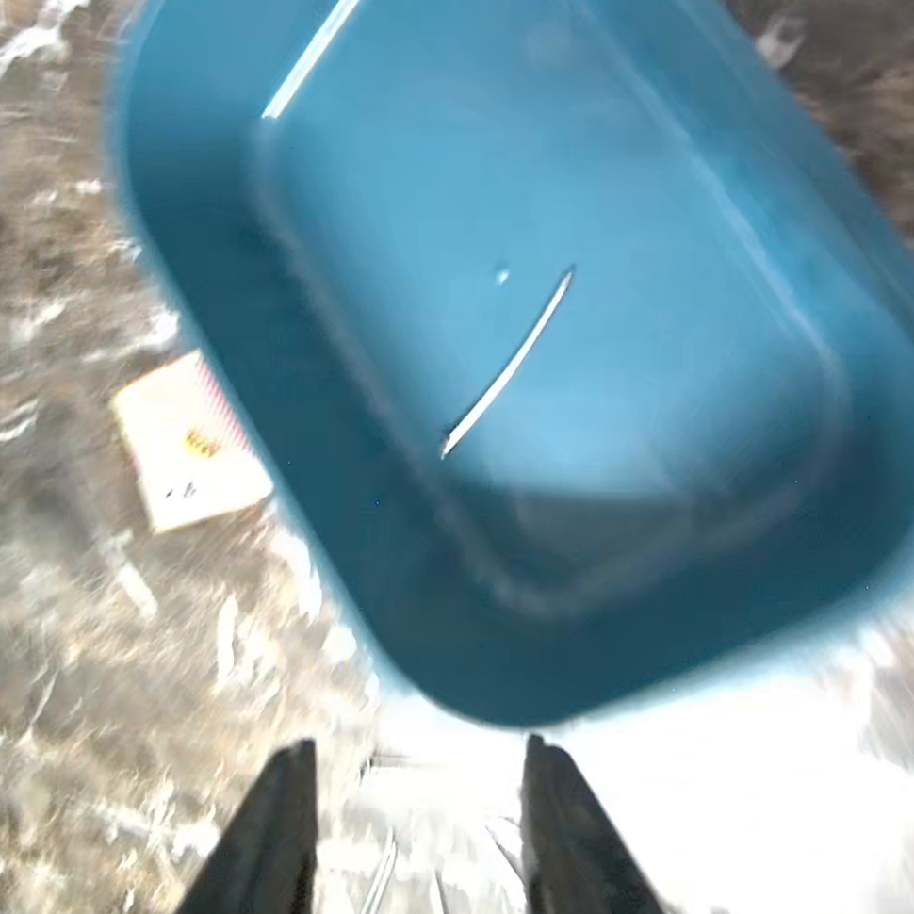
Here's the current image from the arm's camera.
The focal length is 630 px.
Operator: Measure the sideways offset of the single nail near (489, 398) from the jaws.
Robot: Right 27 mm
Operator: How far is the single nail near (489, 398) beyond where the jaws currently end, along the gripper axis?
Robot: ~145 mm
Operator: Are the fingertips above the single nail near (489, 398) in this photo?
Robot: No
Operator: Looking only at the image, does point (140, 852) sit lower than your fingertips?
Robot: Yes
